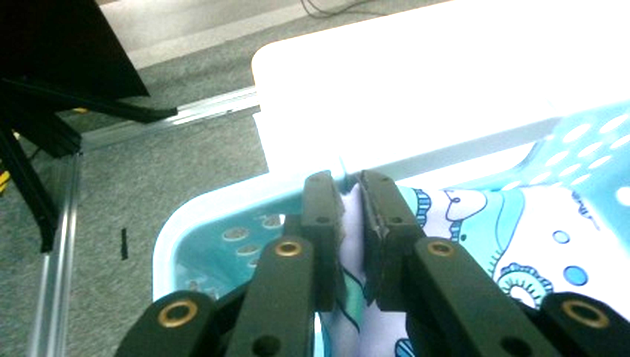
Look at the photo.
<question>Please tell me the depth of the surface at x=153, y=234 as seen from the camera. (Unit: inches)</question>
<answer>36.3 in.</answer>
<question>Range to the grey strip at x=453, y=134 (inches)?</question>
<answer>4.4 in.</answer>
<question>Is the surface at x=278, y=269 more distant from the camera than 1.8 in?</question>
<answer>Yes.</answer>
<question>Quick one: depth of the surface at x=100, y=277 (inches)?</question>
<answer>34.5 in.</answer>
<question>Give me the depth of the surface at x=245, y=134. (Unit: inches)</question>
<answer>41.9 in.</answer>
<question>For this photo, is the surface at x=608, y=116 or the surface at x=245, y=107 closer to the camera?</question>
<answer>The surface at x=608, y=116.</answer>
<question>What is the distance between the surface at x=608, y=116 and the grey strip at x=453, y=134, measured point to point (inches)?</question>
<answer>2.5 in.</answer>
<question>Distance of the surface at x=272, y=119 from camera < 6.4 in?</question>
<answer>No.</answer>
